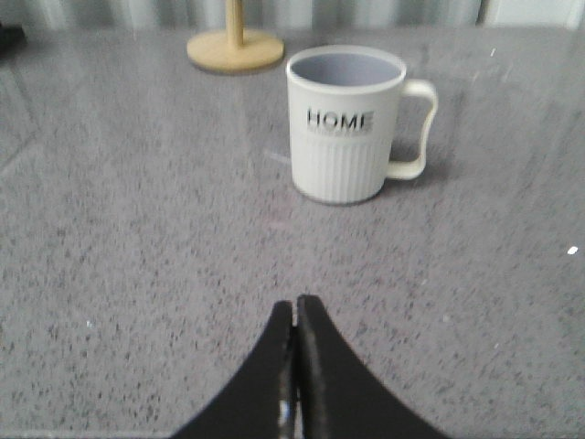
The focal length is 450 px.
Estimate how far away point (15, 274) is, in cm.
29.2
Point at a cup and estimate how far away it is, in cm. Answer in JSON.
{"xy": [358, 123], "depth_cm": 30.3}
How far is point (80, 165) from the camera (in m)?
0.390
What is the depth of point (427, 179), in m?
0.376
